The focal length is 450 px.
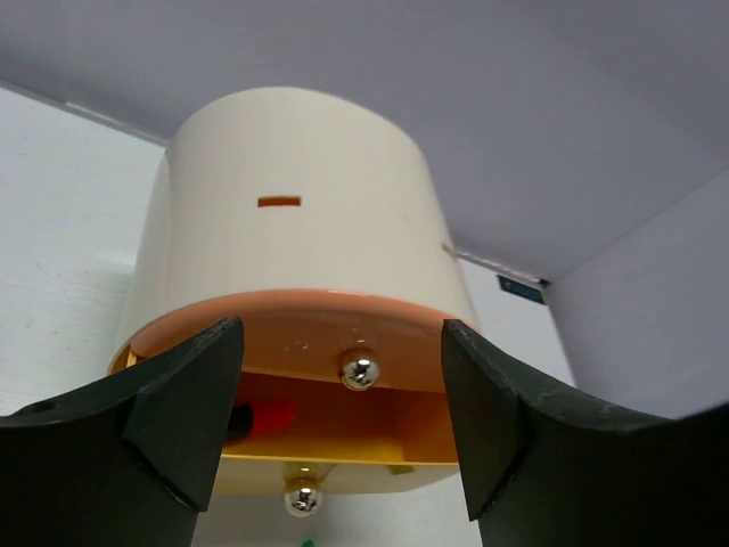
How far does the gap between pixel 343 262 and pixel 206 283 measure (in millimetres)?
64

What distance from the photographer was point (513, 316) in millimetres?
702

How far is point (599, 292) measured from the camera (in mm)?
748

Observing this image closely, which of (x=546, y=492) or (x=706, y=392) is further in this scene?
(x=706, y=392)

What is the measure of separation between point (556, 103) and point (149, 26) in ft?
1.533

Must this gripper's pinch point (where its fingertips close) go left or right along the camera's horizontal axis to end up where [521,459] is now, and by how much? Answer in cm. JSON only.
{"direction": "right", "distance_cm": 3.4}

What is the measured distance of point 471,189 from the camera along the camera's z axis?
0.646 metres

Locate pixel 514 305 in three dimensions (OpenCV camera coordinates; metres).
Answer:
(0.255, 0.045, 0.720)

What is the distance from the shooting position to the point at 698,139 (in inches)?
23.11

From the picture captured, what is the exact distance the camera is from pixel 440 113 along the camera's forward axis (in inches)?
21.54

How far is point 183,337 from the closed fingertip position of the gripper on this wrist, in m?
0.095

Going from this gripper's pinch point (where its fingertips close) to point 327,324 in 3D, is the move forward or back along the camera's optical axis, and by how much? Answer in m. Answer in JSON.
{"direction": "forward", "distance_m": 0.066}

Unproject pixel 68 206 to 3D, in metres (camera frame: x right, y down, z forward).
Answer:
(-0.281, -0.069, 0.433)

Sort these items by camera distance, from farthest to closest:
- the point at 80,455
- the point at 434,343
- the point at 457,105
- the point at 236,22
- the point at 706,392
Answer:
the point at 706,392
the point at 457,105
the point at 236,22
the point at 434,343
the point at 80,455

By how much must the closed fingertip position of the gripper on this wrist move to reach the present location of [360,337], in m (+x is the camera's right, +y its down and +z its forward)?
(0.008, 0.014, 0.079)

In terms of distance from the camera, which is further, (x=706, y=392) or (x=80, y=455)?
(x=706, y=392)

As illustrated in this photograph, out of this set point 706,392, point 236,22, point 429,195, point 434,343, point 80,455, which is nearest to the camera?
point 80,455

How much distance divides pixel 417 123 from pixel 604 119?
236 mm

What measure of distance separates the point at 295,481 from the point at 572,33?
1.681 feet

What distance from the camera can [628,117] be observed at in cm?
55.7

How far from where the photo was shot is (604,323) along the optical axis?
2.383 ft

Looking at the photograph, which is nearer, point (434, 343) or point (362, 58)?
point (434, 343)

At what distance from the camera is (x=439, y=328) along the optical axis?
0.763ft

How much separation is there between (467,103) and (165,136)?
1.227 ft

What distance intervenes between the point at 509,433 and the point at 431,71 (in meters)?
0.500

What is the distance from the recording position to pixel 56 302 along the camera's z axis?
1.246ft

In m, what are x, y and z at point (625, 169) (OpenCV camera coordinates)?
(0.380, -0.153, 0.623)
